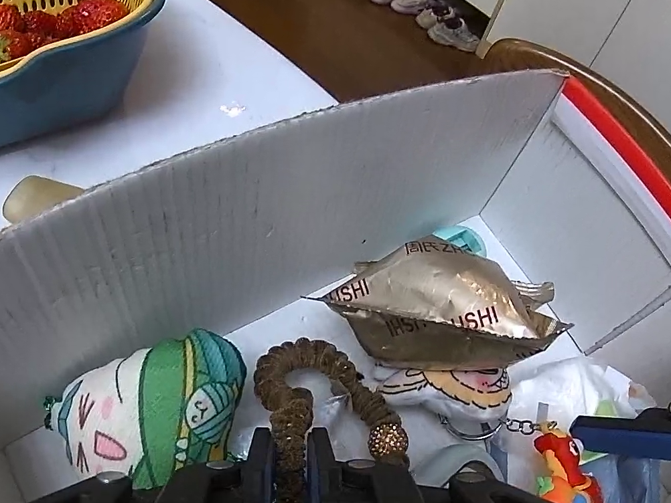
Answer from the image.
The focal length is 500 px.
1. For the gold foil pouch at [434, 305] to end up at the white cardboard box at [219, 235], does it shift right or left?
left
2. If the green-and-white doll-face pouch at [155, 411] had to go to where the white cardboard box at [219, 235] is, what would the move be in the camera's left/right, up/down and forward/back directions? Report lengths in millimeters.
20mm to the right; 55mm up; 3mm forward
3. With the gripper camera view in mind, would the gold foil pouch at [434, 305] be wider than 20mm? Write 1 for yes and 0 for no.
1
